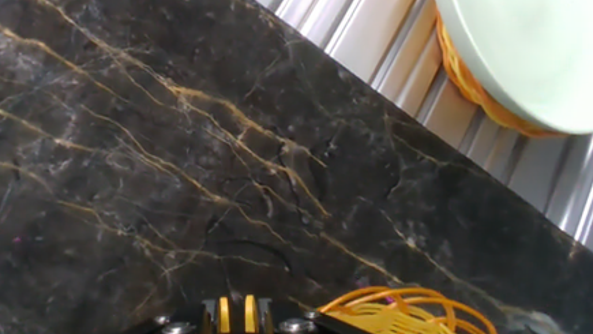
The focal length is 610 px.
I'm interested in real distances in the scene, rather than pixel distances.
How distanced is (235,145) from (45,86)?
101mm

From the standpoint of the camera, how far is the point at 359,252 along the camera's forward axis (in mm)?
364

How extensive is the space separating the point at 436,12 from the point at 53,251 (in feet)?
0.924

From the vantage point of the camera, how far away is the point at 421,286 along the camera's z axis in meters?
0.384

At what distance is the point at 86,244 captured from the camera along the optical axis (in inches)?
11.34

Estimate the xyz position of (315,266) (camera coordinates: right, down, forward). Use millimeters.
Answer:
(10, 56, 349)

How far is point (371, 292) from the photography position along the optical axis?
14.40 inches

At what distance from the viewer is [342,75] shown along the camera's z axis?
37.0 cm

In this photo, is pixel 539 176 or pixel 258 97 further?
pixel 539 176

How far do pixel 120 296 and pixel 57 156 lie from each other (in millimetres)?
74

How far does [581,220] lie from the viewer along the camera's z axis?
1.514 ft

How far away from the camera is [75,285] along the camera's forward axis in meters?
0.284

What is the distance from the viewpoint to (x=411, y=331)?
13.93 inches

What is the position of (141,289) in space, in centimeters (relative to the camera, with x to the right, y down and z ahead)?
(-7.6, 6.0, 29.9)

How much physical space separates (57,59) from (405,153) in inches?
8.36

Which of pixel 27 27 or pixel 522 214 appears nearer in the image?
pixel 27 27

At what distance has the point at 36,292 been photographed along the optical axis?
0.276 metres

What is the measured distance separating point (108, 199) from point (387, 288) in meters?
0.173

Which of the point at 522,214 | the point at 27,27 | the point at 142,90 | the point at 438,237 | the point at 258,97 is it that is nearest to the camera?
the point at 27,27

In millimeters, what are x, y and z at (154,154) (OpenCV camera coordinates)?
(-72, -6, 308)

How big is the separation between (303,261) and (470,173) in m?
0.137

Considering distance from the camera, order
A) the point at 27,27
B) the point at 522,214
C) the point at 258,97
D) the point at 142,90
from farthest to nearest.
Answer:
the point at 522,214 → the point at 258,97 → the point at 142,90 → the point at 27,27

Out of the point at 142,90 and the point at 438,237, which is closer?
the point at 142,90
